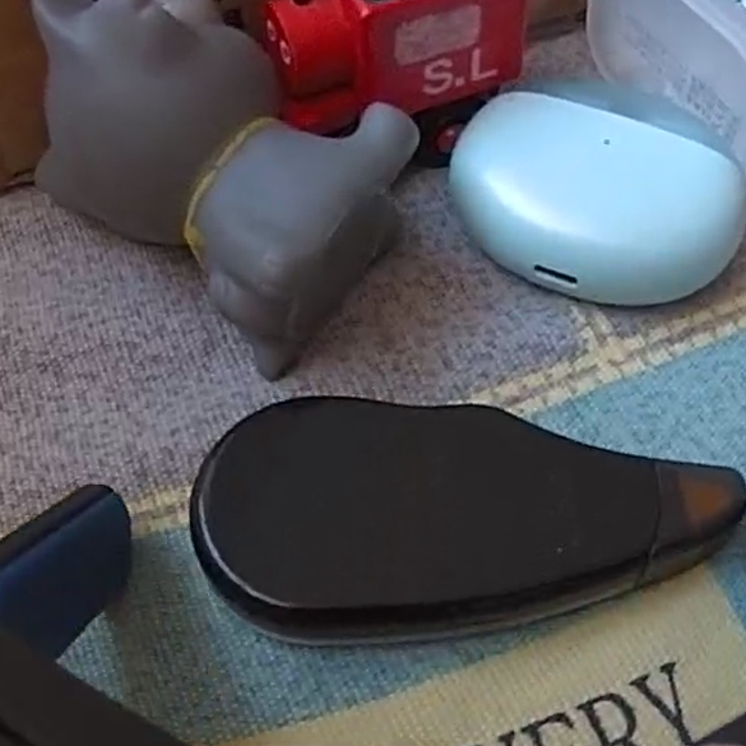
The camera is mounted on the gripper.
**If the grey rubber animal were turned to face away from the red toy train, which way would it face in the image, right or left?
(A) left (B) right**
A

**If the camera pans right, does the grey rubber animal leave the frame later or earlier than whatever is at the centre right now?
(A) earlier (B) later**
A

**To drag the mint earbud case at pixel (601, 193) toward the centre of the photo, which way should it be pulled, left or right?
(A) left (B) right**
A

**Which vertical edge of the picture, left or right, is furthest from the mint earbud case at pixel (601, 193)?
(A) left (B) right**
A

